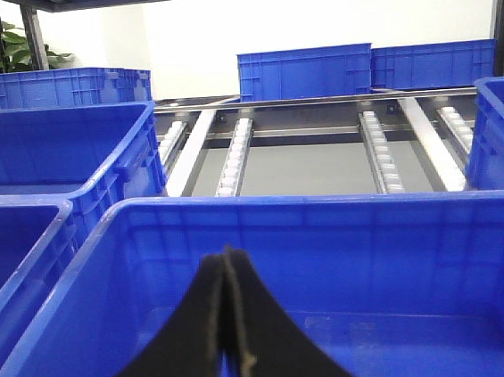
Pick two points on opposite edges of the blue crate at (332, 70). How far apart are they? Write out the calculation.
Physical span ≈ 40.1 cm
Edges: (239, 78), (370, 68)
Apparent span = sqrt((370 - 239)^2 + (78 - 68)^2) = 131 px
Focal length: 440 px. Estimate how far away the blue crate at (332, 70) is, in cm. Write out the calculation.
Depth = focal length * physical span / apparent span = 440 * 40.1 / 131 = 134.7 cm
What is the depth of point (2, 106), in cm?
162.9
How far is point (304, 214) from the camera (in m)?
0.452
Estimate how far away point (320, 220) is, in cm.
45.3
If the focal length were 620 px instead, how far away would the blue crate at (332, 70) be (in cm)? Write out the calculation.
Depth = focal length * physical span / apparent span = 620 * 40.1 / 131 = 189.8 cm
